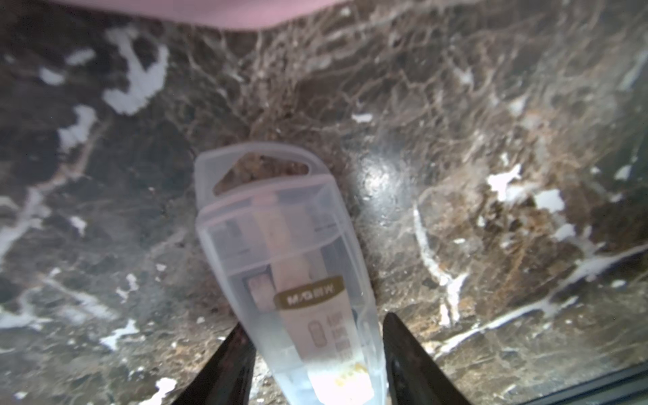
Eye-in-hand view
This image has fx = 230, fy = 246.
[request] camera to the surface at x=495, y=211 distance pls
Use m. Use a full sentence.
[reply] The surface at x=495, y=211 has a depth from the camera of 0.088 m.
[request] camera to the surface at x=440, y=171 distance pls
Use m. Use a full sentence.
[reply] The surface at x=440, y=171 has a depth from the camera of 0.078 m.
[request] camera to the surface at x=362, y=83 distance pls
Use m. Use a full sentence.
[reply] The surface at x=362, y=83 has a depth from the camera of 0.064 m.
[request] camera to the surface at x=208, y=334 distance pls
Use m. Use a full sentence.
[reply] The surface at x=208, y=334 has a depth from the camera of 0.099 m.
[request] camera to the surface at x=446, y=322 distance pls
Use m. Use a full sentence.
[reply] The surface at x=446, y=322 has a depth from the camera of 0.113 m.
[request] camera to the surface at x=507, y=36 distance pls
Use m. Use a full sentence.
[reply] The surface at x=507, y=36 has a depth from the camera of 0.063 m.
